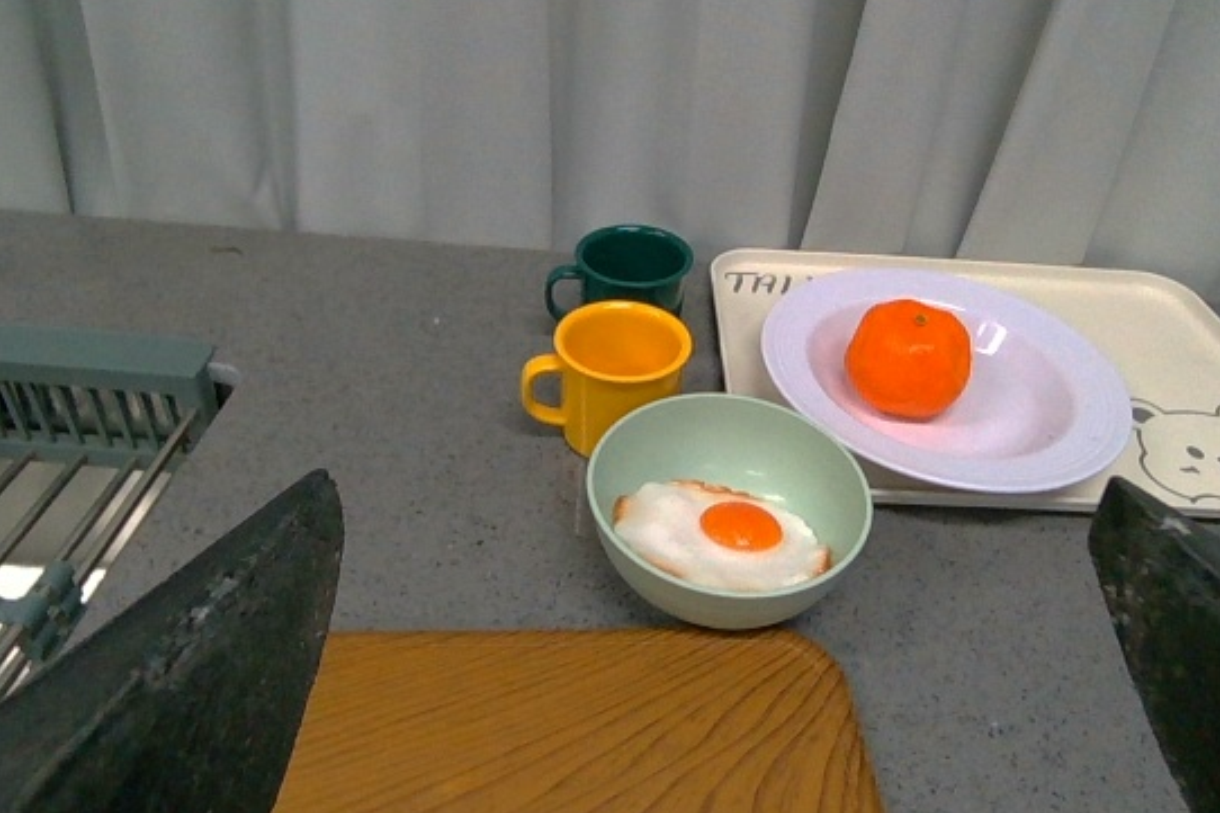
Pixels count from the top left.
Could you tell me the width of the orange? 7.1 cm.
